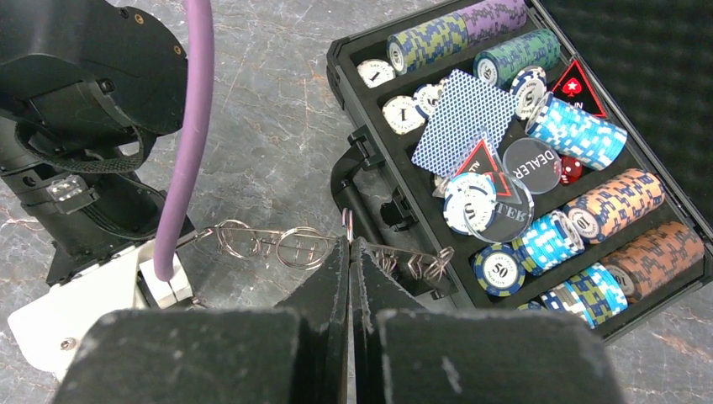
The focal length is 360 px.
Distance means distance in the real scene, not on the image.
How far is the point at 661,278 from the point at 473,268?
142mm

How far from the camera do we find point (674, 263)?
279 millimetres

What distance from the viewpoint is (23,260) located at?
330 millimetres

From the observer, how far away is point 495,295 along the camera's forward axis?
28.4 centimetres

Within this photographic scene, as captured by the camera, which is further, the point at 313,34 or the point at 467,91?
the point at 313,34

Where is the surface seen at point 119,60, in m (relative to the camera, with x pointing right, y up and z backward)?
(-0.097, 0.059, -0.149)

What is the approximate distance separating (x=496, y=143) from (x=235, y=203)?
243mm

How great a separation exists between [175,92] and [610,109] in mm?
358

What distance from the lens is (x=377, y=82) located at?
13.58 inches

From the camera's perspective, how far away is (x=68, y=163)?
17.5 centimetres

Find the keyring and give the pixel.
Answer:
(278, 245)

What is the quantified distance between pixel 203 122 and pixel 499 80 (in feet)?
0.938

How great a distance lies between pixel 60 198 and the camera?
0.190m

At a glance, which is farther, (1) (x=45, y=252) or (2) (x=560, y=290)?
(1) (x=45, y=252)

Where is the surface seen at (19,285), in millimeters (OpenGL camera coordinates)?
(-301, -74, -324)

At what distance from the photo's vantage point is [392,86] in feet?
1.067

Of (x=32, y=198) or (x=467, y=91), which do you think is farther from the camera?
(x=467, y=91)

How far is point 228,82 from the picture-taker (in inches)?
15.14
